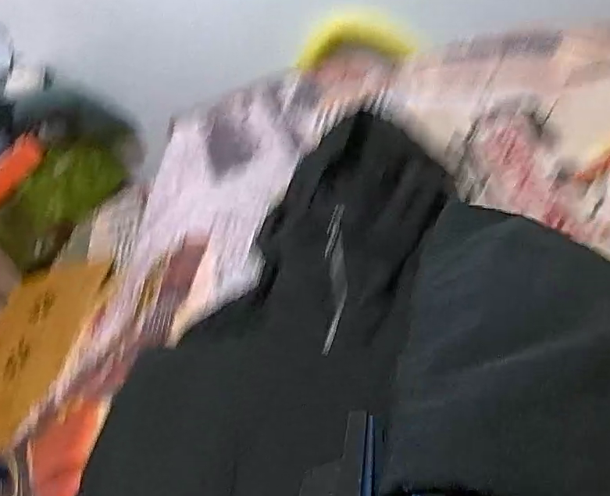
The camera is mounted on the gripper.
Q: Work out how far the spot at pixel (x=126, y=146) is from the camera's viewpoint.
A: 176.2 cm.
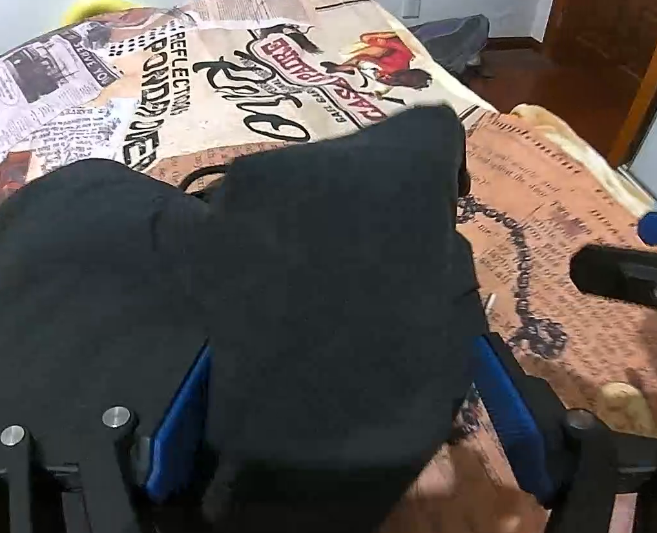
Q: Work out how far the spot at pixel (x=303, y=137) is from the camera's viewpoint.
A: 34.4 cm.
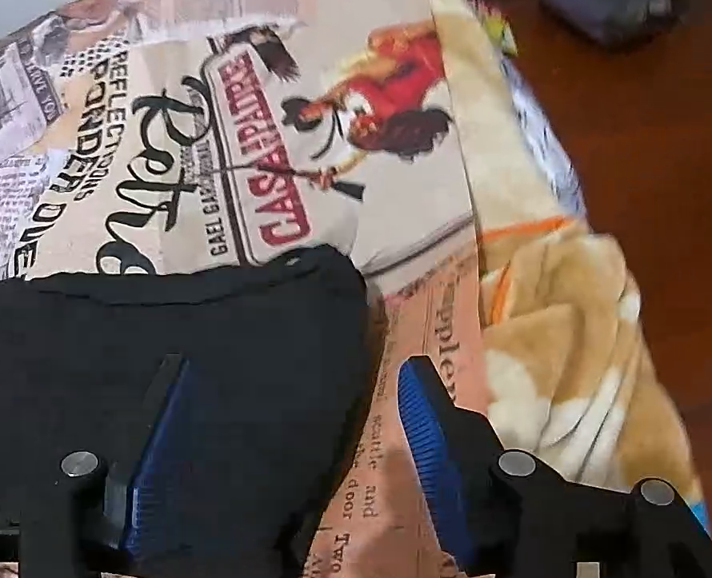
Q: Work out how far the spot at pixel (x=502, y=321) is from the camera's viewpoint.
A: 27.4 cm.
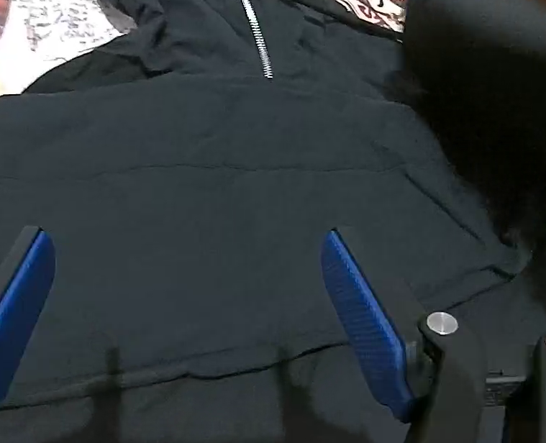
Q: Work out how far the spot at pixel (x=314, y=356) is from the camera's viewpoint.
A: 23.2 cm.
